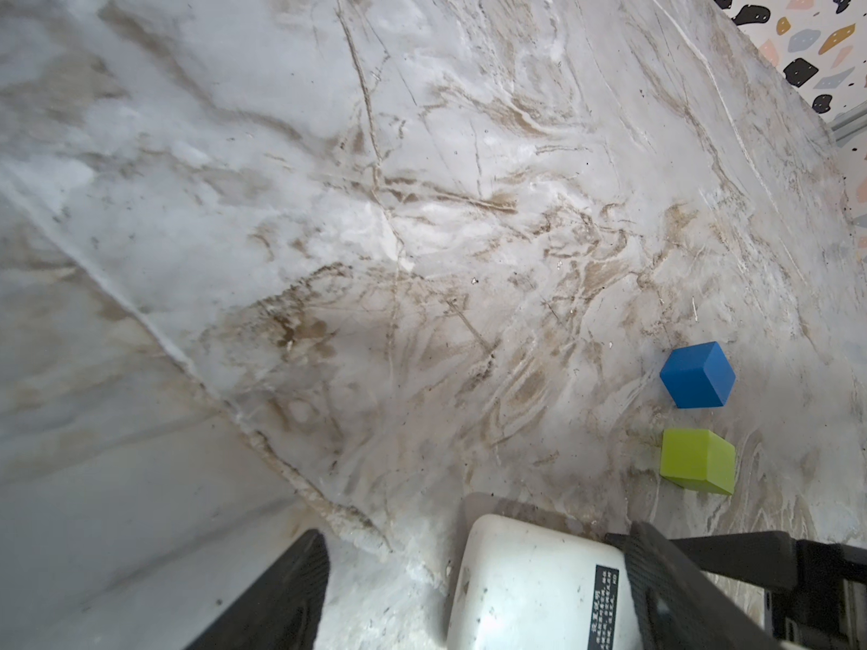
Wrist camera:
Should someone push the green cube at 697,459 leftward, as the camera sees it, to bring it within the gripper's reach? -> Yes
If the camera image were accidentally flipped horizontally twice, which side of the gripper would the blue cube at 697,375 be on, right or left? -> Right
